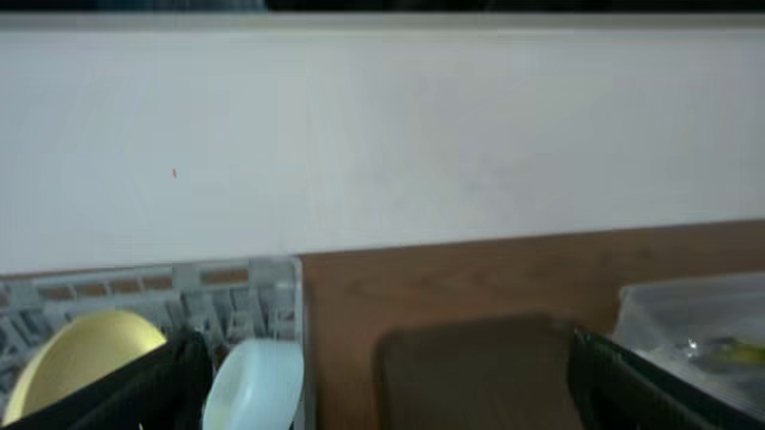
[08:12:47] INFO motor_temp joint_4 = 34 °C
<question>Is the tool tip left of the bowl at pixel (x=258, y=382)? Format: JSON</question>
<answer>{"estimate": false}</answer>
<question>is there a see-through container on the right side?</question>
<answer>yes, there is</answer>
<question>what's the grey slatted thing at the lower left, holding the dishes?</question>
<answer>rack</answer>
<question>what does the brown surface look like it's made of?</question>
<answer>wood, by the look of it</answer>
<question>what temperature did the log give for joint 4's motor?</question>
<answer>the log gave 34 °C for joint 4's motor.</answer>
